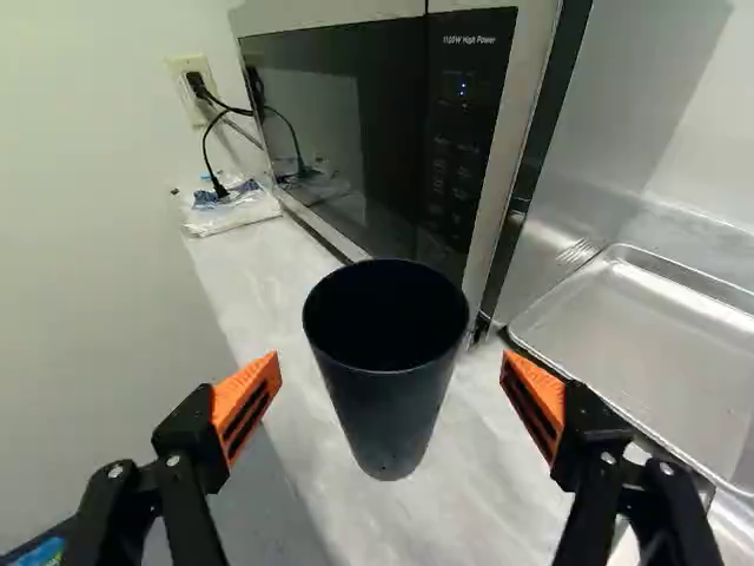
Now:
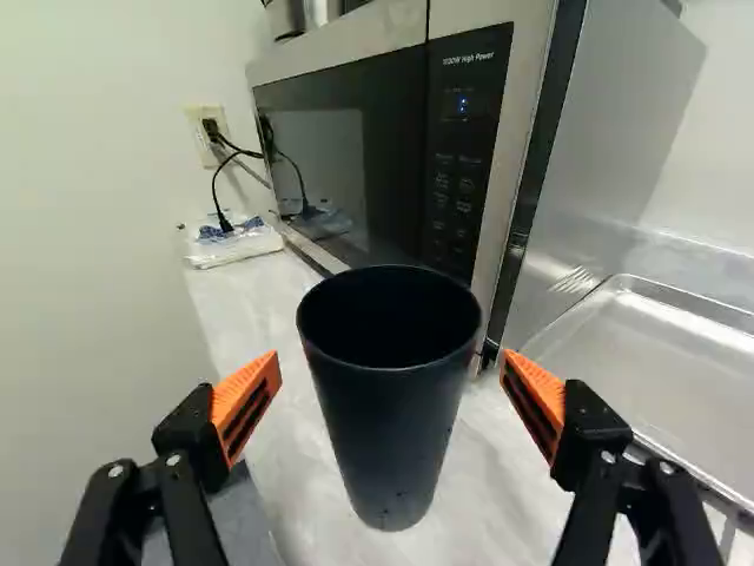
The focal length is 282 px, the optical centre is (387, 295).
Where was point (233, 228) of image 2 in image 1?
[228, 192]
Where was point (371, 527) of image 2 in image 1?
[372, 477]
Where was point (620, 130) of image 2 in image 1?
[627, 108]
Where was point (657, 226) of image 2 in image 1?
[661, 196]
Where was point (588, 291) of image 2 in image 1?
[586, 260]
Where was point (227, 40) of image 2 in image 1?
out of view
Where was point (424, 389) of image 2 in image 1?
[415, 386]
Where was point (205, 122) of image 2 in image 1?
[189, 75]
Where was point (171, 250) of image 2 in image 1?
[167, 217]
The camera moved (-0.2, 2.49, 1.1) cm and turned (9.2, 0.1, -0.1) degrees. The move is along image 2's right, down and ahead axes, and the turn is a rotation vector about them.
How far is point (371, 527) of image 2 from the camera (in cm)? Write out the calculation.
Match in image 1: (372, 477)
Lens distortion: small
With the camera's turn undone = (372, 477) rotated by (-9.2, -0.1, 0.1) degrees = (369, 549)
Shift in y = 549 - 527 = 22 px
Pixels from centre = 549 - 295 = 254 px
Depth = (focal length * move down - pixels from centre * move ahead) / shift = (282 * 2.49 - 254 * 1.1) / 22 = (702.18 - 279.4) / 22 = 422.78 / 22 = 19.2 cm
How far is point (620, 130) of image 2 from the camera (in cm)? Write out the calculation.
Match in image 1: (627, 108)
Lens distortion: small
With the camera's turn undone = (627, 108) rotated by (-9.2, -0.1, 0.1) degrees = (606, 168)
Shift in y = 168 - 130 = 38 px
Pixels from centre = 168 - 295 = -127 px
Depth = (focal length * move down - pixels from centre * move ahead) / shift = (282 * 2.49 - (-127) * 1.1) / 38 = (702.18 - (-139.7)) / 38 = 841.88 / 38 = 22.2 cm
